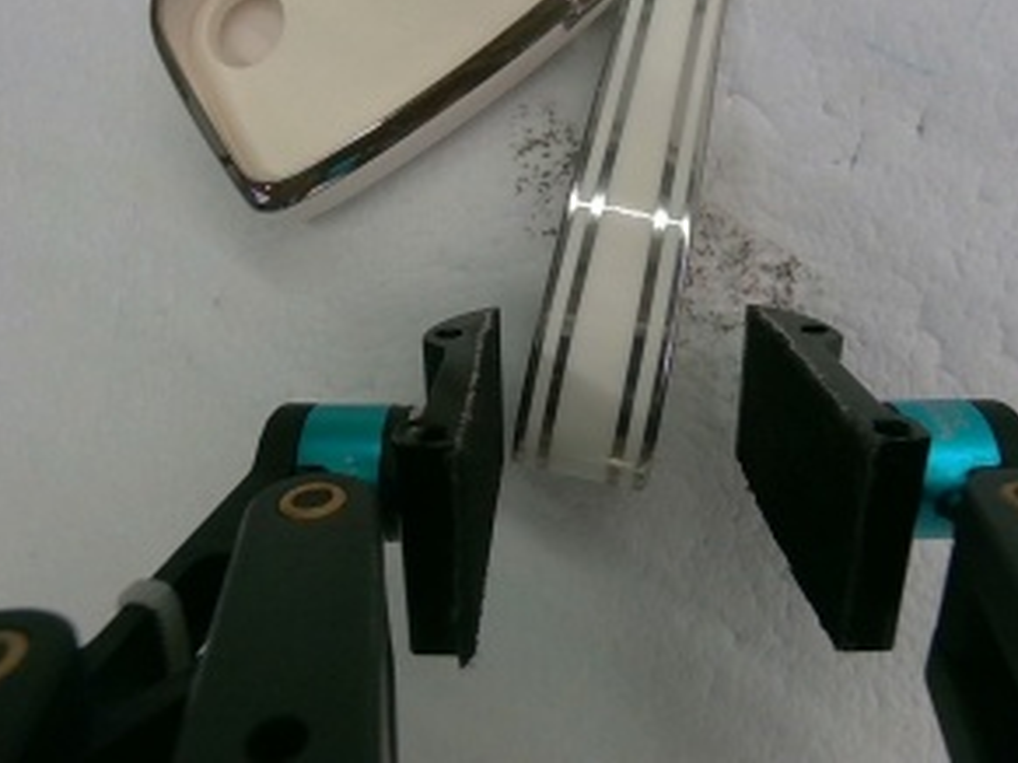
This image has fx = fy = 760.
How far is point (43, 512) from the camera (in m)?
0.123
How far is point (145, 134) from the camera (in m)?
0.122
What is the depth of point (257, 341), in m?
0.119
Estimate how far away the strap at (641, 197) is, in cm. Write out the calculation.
Real span ≈ 1.6 cm
Opposite edges: (575, 186), (692, 207)
Span in pixels = sqrt((692 - 575)^2 + (207 - 186)^2) = 119 px
Distance = focal length * real span / span in pixels = 760 * 1.6 / 119 = 10.2 cm
